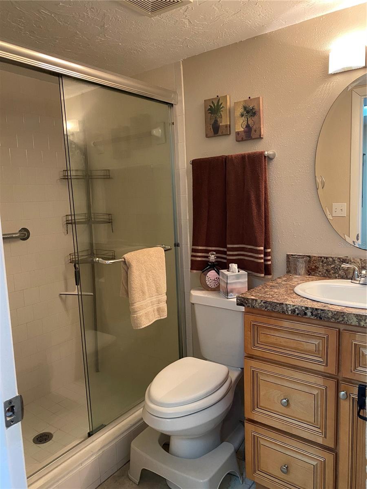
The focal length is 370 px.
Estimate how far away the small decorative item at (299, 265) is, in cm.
182.6
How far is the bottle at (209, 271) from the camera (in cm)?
207.5
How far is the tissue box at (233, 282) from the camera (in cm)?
197.0
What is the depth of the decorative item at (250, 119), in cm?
187.5
